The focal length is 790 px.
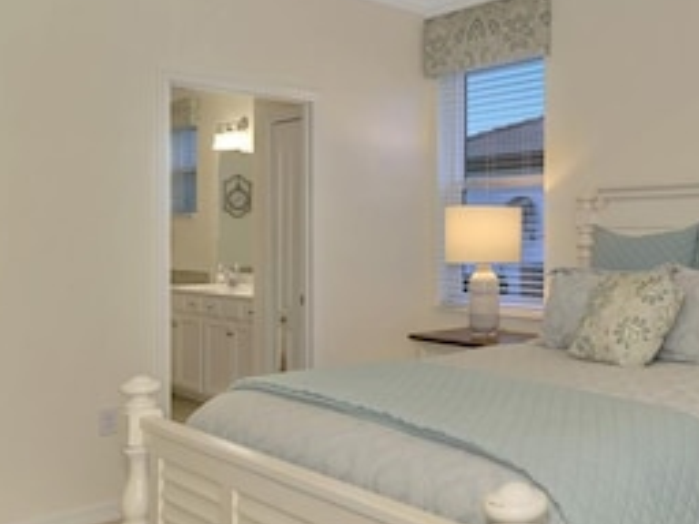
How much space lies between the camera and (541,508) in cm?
132

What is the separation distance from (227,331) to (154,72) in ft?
7.19

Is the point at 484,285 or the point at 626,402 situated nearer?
the point at 626,402

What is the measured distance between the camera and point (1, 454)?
370cm

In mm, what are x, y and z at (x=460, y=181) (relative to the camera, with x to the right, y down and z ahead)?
(680, -485, 4715)

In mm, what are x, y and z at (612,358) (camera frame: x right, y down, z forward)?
(928, 345, 2668)

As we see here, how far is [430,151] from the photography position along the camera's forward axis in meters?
4.79

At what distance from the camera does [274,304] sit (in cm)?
506

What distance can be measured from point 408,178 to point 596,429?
124 inches

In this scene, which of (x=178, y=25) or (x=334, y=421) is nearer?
(x=334, y=421)

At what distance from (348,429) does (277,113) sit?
3.34m

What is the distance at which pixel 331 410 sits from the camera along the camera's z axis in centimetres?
218

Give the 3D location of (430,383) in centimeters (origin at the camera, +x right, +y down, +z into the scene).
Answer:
(26, 36, 241)

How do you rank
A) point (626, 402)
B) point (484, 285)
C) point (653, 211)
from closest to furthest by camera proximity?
point (626, 402), point (653, 211), point (484, 285)

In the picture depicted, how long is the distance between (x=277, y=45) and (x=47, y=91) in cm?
110

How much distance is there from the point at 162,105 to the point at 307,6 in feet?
3.18

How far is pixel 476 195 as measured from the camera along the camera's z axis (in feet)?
15.2

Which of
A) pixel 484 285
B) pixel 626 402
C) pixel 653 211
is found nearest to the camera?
pixel 626 402

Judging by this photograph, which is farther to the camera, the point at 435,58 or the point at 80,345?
the point at 435,58

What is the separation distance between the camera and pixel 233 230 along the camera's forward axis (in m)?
6.42

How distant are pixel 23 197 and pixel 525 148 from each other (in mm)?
2357

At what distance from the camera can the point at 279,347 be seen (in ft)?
16.4

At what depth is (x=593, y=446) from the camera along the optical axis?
1.65 m
